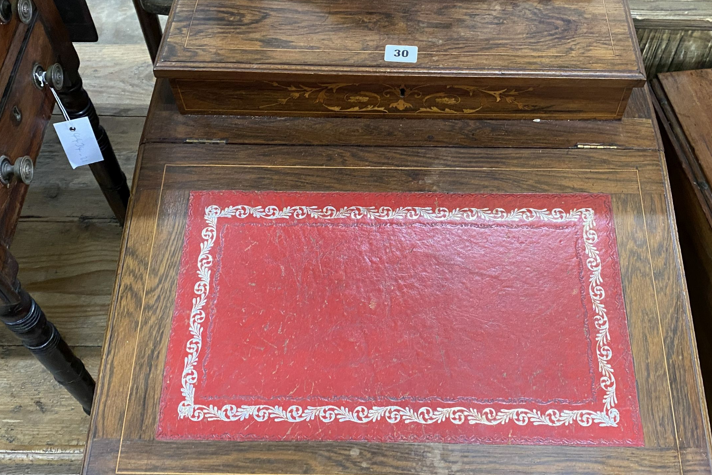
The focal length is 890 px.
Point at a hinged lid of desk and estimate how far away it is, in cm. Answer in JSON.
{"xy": [400, 329], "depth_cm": 83.4}
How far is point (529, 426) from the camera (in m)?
0.79
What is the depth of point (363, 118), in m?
0.96
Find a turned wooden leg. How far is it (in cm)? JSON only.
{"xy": [109, 161], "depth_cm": 106.5}
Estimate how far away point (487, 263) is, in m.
0.87
